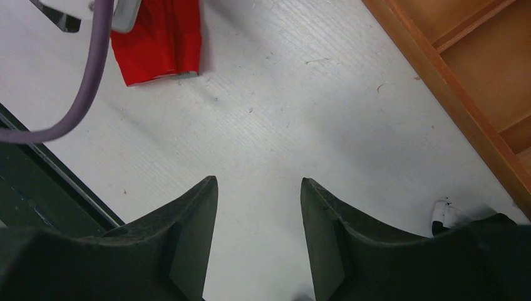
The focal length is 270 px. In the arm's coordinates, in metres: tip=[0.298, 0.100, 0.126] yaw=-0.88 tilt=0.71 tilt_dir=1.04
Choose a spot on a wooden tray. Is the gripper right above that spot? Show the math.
Wooden tray: at (489, 103)
Spot straight below the gripper: (294, 144)
Gap right in the image ≈ 0.152 m
Gap up in the image ≈ 0.042 m
Image right, in the arm's axes = (cos(yaw), sin(yaw)) = (cos(-0.88), sin(-0.88)) = (0.637, -0.771)
Image up, in the arm's axes = (-sin(yaw), cos(yaw)) = (0.771, 0.637)
Move = gap right × image right + gap up × image up = 0.152 × (0.637, -0.771) + 0.042 × (0.771, 0.637) = (0.129, -0.090) m
Goal = tip + move = (0.298, 0.100) + (0.129, -0.090) = (0.427, 0.010) m
Distance to move = √(0.129² + (-0.090)²) = 0.157 m
Lined up (within 0.02 m)? 0.157 ≥ 0.02, so no
